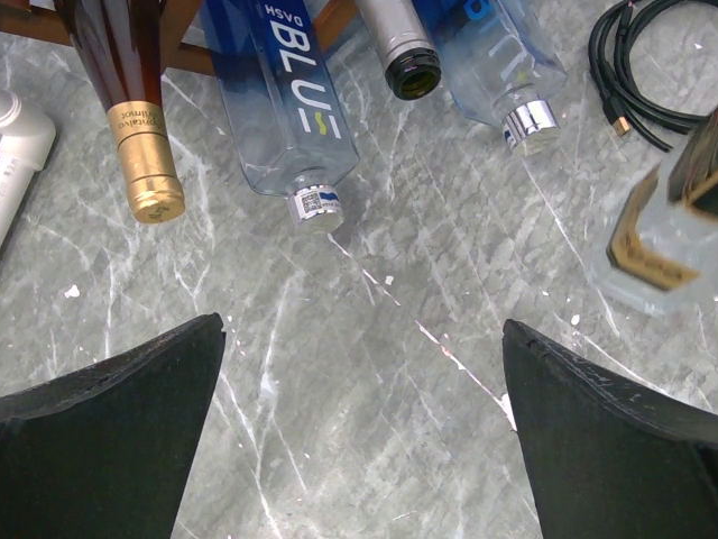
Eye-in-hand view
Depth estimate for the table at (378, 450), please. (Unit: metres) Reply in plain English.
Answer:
0.345 m, roughly.
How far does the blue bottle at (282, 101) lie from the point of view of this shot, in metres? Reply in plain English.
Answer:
Maybe 0.308 m.
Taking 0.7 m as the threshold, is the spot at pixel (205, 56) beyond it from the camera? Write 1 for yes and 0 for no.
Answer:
0
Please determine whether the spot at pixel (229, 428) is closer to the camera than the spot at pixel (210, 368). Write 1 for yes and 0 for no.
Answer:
0
